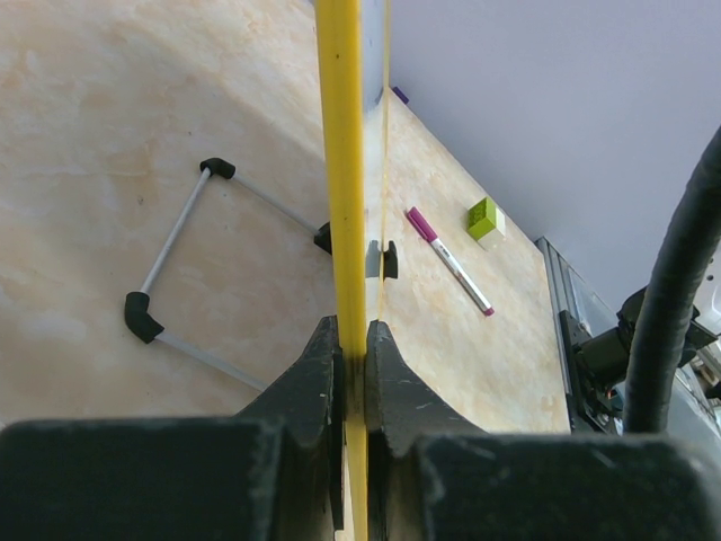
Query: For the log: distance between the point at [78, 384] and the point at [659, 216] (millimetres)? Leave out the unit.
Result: 904
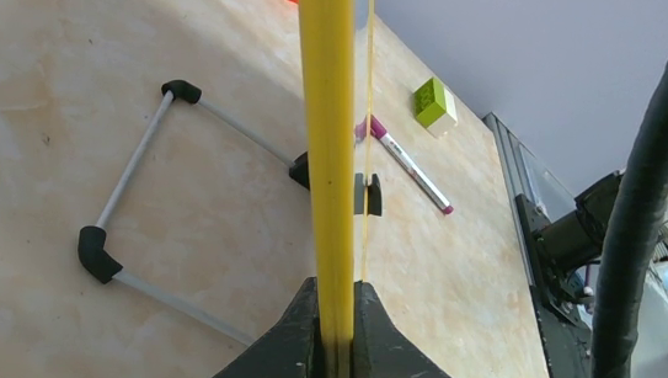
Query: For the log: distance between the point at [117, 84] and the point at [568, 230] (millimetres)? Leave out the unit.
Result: 516
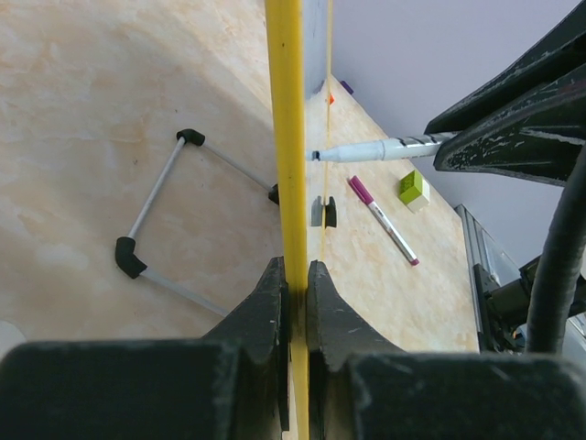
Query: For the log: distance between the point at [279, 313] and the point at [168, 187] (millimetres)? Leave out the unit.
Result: 224
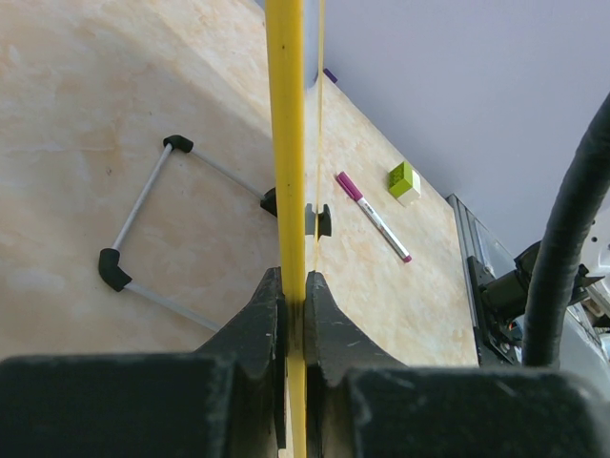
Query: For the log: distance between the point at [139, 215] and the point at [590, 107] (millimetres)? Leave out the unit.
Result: 821
